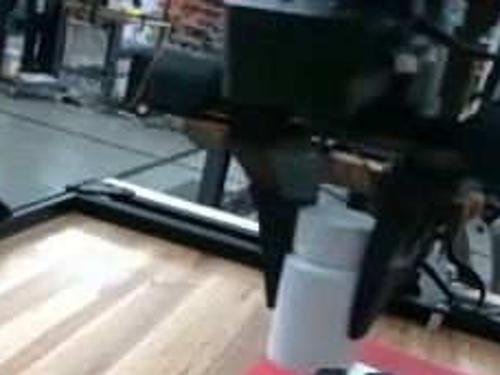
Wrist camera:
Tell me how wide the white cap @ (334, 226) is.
1.2 inches.
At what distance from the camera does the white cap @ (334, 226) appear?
11.5 inches.
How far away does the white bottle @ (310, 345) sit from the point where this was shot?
12.2 inches.
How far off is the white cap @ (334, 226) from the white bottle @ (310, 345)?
2.1 inches.
